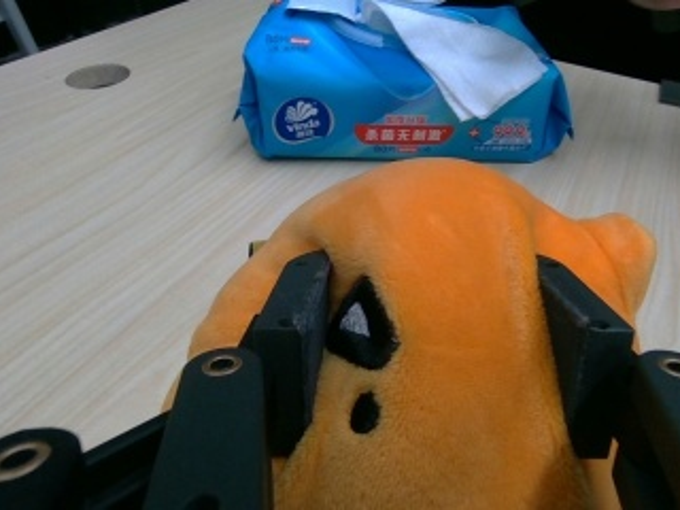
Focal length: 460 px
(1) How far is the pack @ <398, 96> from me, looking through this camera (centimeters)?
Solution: about 26.7 centimeters
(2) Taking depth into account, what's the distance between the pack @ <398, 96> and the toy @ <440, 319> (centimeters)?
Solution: about 21.1 centimeters
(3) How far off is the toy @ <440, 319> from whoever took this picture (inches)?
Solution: about 3.3 inches
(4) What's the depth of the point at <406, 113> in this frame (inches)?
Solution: about 10.7 inches
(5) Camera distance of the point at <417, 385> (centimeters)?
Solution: about 8.0 centimeters
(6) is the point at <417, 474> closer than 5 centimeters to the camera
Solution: no
